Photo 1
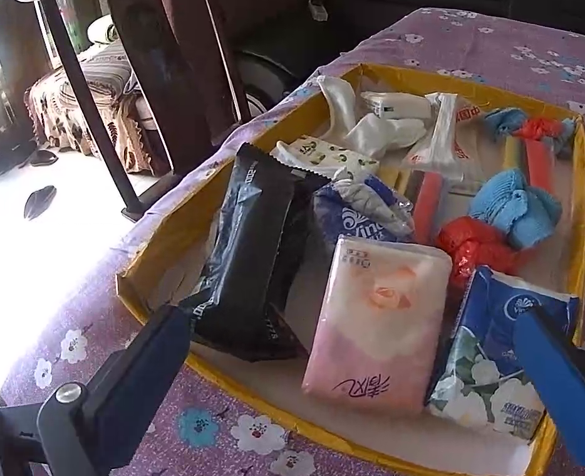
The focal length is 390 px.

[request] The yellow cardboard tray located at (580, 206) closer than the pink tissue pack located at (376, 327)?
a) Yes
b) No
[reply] b
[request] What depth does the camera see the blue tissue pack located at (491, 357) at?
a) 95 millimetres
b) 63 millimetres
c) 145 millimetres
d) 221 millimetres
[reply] c
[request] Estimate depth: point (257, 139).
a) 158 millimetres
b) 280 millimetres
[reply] b
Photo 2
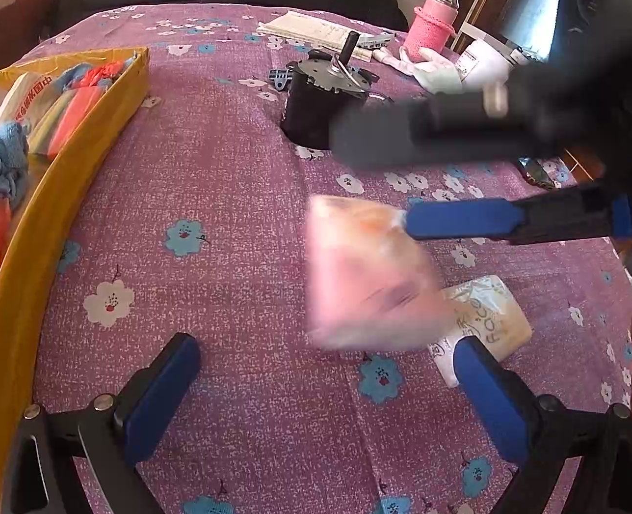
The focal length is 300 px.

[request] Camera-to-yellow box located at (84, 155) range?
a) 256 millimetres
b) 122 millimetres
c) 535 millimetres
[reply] b
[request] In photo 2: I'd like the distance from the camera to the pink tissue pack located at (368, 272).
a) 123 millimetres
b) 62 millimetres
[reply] a
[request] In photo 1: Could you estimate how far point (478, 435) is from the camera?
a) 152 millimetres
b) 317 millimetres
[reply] a
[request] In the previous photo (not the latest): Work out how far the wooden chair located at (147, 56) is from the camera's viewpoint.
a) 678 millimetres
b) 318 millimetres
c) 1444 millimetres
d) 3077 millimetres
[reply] a
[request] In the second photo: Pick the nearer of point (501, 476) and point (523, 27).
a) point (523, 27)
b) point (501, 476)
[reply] b
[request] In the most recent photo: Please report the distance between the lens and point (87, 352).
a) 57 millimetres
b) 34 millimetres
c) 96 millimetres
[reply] c
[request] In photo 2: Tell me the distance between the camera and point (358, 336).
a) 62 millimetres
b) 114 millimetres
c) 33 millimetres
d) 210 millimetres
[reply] b
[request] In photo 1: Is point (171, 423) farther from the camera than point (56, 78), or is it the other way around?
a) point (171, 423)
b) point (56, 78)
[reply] b
